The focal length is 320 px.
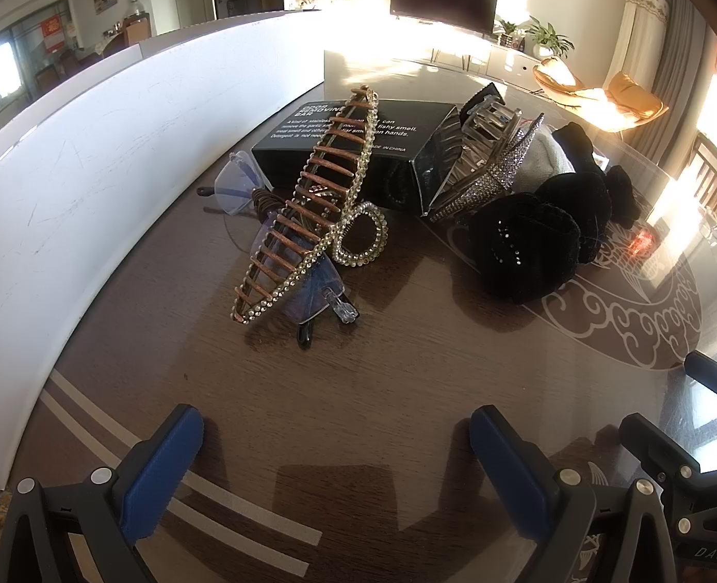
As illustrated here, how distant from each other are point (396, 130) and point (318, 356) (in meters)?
0.107

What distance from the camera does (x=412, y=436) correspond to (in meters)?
0.111

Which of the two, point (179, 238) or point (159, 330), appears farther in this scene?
point (179, 238)

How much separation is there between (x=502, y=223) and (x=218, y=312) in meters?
0.135

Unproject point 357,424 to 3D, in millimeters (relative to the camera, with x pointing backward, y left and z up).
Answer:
(-113, 0, -50)

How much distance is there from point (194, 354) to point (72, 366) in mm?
76

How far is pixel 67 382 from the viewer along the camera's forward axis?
0.104 meters

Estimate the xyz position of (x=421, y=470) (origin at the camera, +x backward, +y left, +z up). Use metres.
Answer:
(-0.104, -0.025, -0.067)

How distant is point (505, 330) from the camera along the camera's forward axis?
0.142m

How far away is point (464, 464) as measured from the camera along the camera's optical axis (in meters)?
0.105

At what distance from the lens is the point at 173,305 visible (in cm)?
13.6

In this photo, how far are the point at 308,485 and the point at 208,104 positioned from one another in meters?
0.229

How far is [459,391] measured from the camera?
0.405 feet

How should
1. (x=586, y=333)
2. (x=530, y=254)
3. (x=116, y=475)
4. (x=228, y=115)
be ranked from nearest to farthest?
(x=116, y=475), (x=530, y=254), (x=586, y=333), (x=228, y=115)

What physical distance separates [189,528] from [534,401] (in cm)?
15.4

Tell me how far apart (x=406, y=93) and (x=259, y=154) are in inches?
10.01

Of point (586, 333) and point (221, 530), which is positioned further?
point (586, 333)

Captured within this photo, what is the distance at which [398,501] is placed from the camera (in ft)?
0.317

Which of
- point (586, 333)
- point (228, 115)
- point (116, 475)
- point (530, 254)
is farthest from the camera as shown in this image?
point (228, 115)

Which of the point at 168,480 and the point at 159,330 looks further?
the point at 159,330

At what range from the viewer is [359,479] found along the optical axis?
0.101 m

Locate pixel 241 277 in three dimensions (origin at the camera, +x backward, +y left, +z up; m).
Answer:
(-0.148, 0.057, 0.007)

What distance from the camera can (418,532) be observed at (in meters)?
0.089
